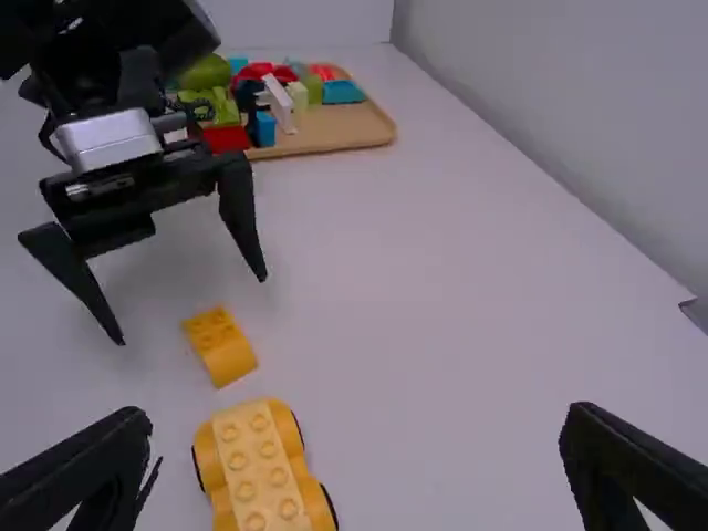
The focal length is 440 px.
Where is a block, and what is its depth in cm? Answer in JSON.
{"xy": [215, 336], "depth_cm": 29.8}
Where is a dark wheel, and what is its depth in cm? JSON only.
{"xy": [325, 492], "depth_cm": 23.0}
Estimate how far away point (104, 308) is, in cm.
25.2
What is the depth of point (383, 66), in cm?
76.1
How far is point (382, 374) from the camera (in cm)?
31.0
